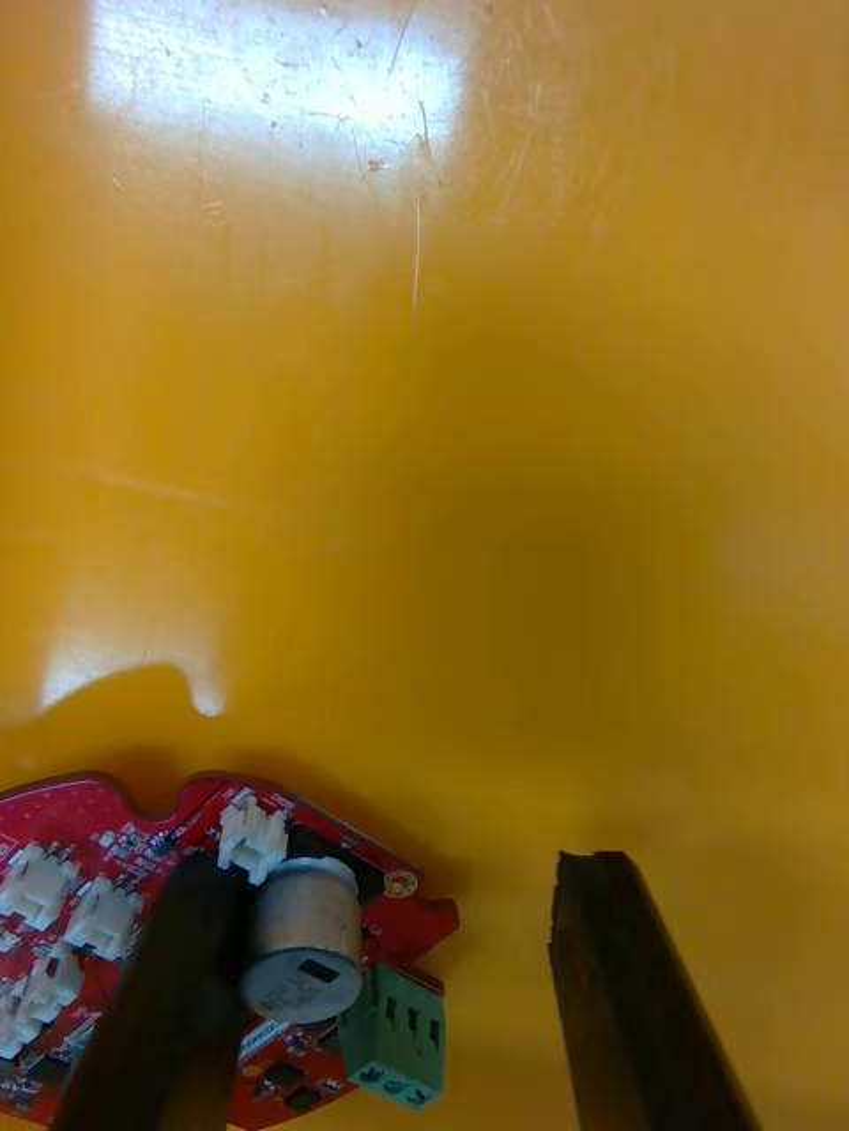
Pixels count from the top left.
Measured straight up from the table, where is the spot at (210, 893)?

Its height is 2.0cm.

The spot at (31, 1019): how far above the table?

Its height is 1.7cm.

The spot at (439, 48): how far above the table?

It's 0.0cm up.

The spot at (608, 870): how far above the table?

Its height is 1.6cm.

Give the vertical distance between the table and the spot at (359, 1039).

It's 1.5cm up.

